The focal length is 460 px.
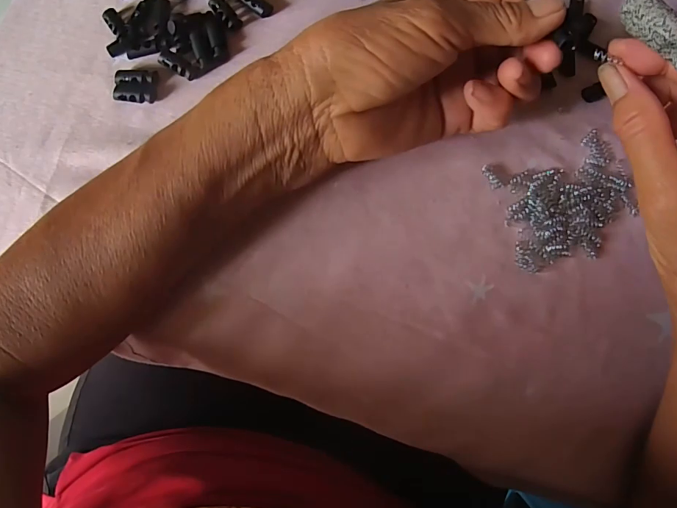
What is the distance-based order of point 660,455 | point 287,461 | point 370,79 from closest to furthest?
point 370,79
point 660,455
point 287,461

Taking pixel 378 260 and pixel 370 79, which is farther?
pixel 378 260

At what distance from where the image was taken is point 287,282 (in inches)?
8.82

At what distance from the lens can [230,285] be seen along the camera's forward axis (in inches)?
8.78

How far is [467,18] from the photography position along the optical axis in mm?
155

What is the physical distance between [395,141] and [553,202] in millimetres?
98

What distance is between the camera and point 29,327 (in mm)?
163

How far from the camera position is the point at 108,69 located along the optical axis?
22.2cm

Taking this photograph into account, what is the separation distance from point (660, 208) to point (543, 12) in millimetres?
91

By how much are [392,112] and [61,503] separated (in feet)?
1.090

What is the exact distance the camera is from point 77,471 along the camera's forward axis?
26.7 centimetres

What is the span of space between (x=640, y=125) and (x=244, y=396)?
0.303 metres

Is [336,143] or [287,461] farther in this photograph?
[287,461]

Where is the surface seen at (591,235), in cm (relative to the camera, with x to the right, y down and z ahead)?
(14.1, -1.6, 22.7)

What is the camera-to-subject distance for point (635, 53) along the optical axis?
0.143 meters

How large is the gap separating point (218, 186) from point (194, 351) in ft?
0.307

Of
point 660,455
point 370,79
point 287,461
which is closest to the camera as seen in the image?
point 370,79

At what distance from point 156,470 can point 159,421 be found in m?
0.054

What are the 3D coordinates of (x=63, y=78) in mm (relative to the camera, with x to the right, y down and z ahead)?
(-159, -112, 219)

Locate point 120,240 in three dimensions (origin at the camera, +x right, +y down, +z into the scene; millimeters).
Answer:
(-88, -8, 169)

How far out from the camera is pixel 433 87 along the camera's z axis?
0.197 m

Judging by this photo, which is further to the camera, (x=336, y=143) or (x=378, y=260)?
(x=378, y=260)

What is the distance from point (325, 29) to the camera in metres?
0.160
